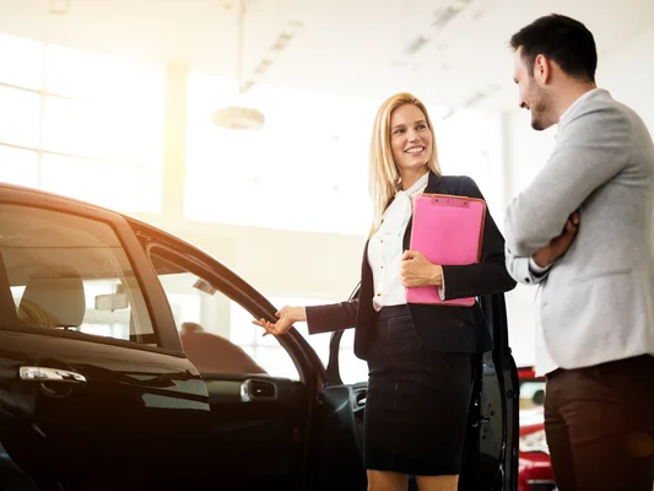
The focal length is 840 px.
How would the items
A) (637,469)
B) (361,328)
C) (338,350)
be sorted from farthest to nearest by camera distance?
(338,350) → (361,328) → (637,469)

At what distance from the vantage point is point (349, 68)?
11.8 metres

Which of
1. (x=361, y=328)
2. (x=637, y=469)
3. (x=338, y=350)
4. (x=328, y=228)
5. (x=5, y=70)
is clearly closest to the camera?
(x=637, y=469)

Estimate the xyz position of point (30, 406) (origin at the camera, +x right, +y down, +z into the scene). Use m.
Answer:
(-0.52, 0.28, 1.49)

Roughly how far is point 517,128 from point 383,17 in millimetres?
4702

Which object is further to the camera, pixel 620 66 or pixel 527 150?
pixel 527 150

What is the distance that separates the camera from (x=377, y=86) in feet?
41.2

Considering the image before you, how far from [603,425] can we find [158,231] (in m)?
1.24

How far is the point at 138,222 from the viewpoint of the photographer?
6.77 feet

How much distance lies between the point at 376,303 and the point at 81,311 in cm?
64

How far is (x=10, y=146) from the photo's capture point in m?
11.3

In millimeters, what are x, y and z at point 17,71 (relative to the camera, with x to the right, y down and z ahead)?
(-4188, -2352, 11477)

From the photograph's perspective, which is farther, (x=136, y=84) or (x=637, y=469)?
(x=136, y=84)

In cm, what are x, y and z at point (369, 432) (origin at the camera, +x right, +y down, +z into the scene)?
(9, 40, 181)

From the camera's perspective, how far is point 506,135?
47.0 ft

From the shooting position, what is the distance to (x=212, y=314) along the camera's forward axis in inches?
468

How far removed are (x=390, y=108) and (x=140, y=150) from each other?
10.9 metres

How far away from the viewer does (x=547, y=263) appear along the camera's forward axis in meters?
1.35

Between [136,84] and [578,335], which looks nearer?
[578,335]

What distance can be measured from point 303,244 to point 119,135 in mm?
3289

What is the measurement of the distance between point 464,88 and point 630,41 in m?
2.54

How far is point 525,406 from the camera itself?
4.57 meters

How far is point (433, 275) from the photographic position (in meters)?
1.73
